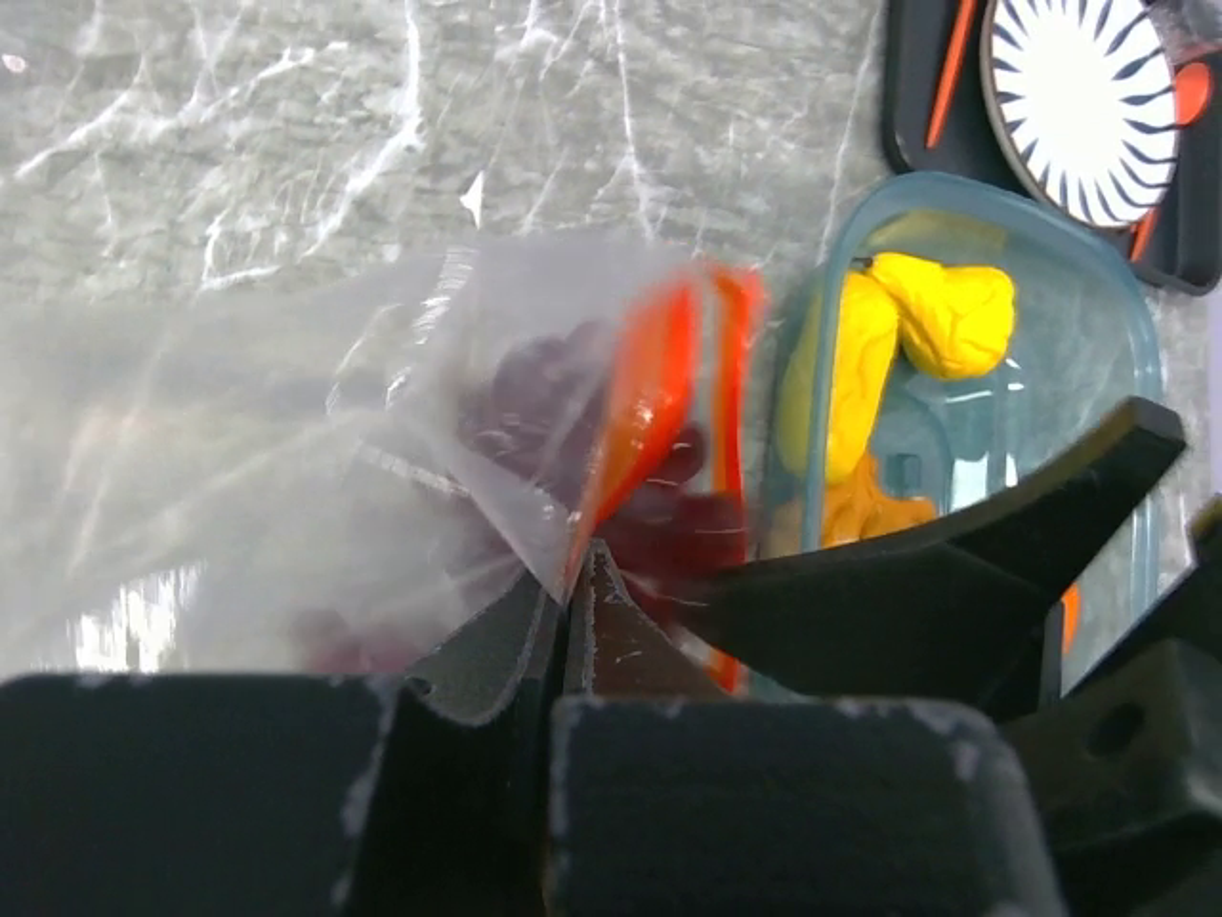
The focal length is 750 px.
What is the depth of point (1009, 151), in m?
0.481
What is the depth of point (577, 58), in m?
0.375
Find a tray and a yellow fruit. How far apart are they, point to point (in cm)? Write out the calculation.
Tray: at (1180, 258), depth ≈ 57.9 cm
Yellow fruit: at (957, 310), depth ≈ 39.7 cm
Difference across the image ≈ 27.3 cm
Depth difference = 57.9 − 39.7 = 18.2 cm
Straight-line distance = √(difference across the image² + depth difference²) = √(27.3² + 18.2²) = 32.8 cm
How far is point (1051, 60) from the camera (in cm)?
51.8
